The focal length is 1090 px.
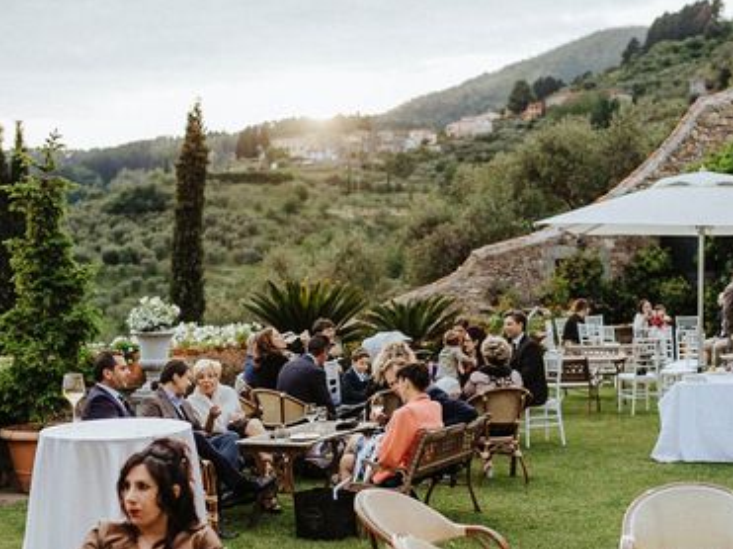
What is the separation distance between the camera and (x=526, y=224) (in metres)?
27.3

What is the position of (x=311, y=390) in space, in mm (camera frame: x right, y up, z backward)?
(-476, -997, -9419)

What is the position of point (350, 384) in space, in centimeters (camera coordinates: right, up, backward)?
(-15, -106, -1049)

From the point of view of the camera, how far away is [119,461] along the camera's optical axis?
4771 mm

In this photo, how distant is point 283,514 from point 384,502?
12.2ft

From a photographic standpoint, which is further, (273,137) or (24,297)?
(273,137)

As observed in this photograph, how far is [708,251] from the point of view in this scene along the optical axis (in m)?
21.9

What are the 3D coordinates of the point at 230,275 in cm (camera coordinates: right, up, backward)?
(-460, -5, -3744)

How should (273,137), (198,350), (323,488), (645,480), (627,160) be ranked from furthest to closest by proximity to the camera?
(273,137) > (627,160) > (198,350) > (645,480) > (323,488)

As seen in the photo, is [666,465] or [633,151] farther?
[633,151]

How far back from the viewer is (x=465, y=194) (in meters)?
31.7

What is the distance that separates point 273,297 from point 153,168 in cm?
3698

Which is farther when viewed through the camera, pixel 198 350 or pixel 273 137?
pixel 273 137

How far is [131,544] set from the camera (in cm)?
359

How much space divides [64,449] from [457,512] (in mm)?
4198

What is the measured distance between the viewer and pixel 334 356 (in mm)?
12395

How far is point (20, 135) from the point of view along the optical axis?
15349 mm

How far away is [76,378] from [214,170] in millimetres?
51347

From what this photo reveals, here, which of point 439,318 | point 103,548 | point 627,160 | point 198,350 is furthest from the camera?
point 627,160

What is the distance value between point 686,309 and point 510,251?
3705 mm

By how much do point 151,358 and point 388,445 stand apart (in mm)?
3734

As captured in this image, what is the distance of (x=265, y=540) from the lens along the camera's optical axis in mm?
7525

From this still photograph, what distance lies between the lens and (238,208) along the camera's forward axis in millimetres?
46403
